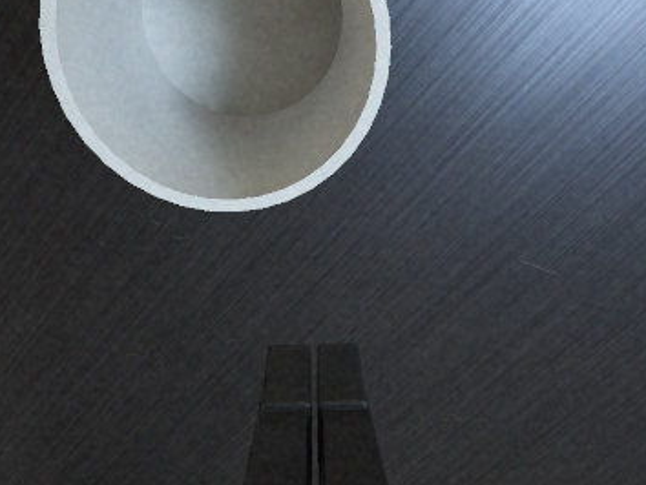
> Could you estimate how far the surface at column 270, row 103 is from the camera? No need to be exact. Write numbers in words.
Twenty centimetres.
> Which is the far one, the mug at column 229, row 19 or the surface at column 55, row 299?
The surface at column 55, row 299.
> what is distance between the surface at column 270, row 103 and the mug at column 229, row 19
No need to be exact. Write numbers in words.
Three centimetres.
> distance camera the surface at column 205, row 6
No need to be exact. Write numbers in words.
Nineteen centimetres.
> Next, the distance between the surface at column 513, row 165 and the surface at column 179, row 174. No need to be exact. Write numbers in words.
Fourteen centimetres.
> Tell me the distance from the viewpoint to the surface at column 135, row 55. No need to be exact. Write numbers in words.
Eighteen centimetres.
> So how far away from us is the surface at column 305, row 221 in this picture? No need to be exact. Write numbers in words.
Twenty-three centimetres.
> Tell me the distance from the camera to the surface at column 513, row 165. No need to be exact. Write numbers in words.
Twenty-two centimetres.
